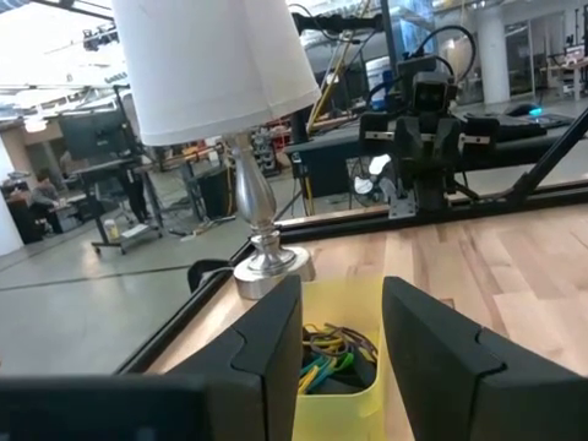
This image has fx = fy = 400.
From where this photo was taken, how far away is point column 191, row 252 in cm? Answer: 284.2 centimetres or so.
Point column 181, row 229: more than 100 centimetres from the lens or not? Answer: Yes
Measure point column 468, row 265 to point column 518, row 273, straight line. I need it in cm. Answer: It comes to 4.9 centimetres.
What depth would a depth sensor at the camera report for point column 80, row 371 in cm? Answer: Somewhere near 183.0 centimetres.
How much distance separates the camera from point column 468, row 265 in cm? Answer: Estimated at 40.7 centimetres.
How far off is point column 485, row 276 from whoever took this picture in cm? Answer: 38.2 centimetres.
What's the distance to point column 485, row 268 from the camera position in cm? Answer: It's 39.3 centimetres away.
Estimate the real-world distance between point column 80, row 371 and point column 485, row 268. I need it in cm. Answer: About 196.4 centimetres apart.
